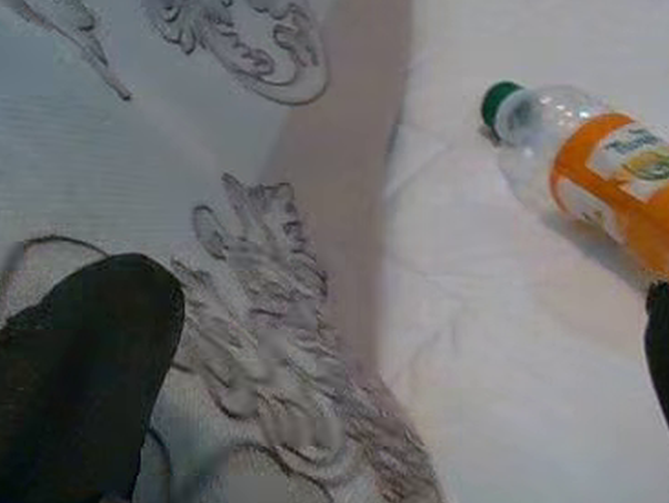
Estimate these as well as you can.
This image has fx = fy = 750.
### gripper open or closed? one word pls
open

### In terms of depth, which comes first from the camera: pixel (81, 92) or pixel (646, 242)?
pixel (81, 92)

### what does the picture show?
A clear plastic bottle with a green cap and orange label lies on a white surface, next to a pale grey area with dark scrollwork patterns, with dark gripper fingers at the edges.

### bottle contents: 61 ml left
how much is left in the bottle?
61 ml

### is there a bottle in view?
yes, there is

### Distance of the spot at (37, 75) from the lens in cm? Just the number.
15.4

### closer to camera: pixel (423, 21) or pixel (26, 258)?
pixel (26, 258)

